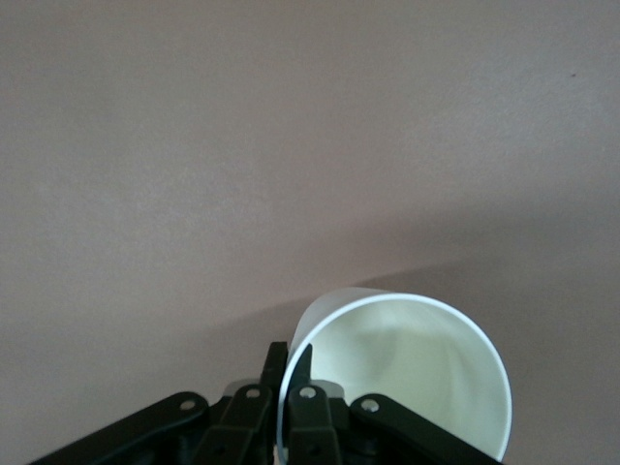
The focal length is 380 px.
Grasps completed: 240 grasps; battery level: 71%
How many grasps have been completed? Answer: 240 grasps
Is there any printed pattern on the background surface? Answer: No, it's plain
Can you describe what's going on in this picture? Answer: A black gripper is at the bottom of the view, with its fingers on either side of the wall of a white cup. The cup's open end faces the camera and its inside looks empty. Behind it is a plain greyish surface with soft shadows.
Tell me how far into the scene the spot at pixel <197, 241> sits, measured from the camera. Answer in metres. Answer: ~0.236 meters
i need the depth for the spot at pixel <533, 258>
Answer in metres. Answer: ~0.235 meters
Can you tell me which is farther away, the cup at <407, 379> or the spot at pixel <178, 293>? Answer: the spot at pixel <178, 293>
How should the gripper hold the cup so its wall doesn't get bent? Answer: With a light, gentle squeeze
i need the depth for the spot at pixel <83, 419>
Answer in metres. Answer: ~0.240 meters
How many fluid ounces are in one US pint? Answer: 16 fluid ounces
